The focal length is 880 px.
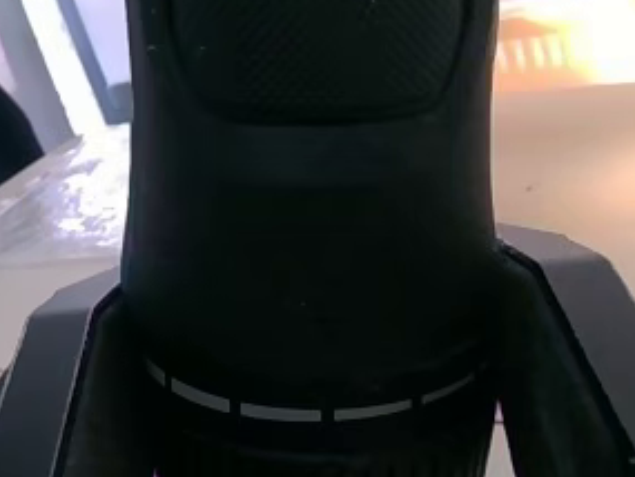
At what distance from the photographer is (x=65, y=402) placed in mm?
69

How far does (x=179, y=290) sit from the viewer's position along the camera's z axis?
0.078m

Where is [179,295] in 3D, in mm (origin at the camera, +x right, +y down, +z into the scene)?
(-12, 5, 79)

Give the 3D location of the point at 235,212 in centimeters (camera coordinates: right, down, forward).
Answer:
(-0.7, -0.2, 7.4)

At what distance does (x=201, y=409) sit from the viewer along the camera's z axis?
0.082 meters

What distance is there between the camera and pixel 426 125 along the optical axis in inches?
2.90

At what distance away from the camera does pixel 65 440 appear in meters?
0.065

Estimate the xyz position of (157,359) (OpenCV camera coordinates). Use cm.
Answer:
(-1.5, 1.2, 8.4)

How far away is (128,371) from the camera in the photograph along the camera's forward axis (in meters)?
0.085

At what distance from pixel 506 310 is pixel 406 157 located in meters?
0.021

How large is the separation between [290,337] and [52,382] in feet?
0.068

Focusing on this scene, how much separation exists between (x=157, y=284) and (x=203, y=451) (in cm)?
1.8

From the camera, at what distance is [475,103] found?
7.6cm

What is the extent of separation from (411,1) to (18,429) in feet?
0.151

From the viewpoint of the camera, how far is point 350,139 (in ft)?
0.237

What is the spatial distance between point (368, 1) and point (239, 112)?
0.53 inches

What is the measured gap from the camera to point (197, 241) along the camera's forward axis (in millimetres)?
76
